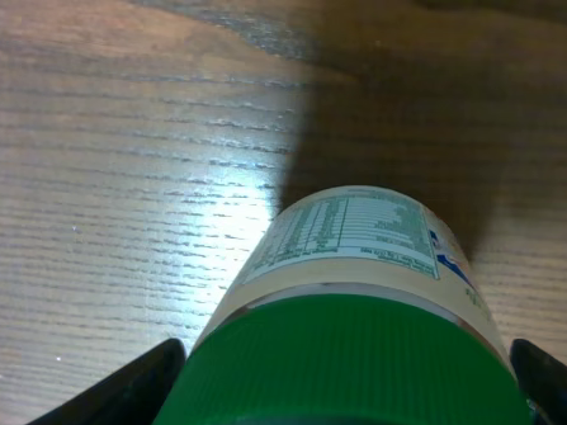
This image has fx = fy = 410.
[request] Sideways adjustment for the green-capped bottle at (353, 254)? In cm, please.
[reply] Right: 0.2 cm.
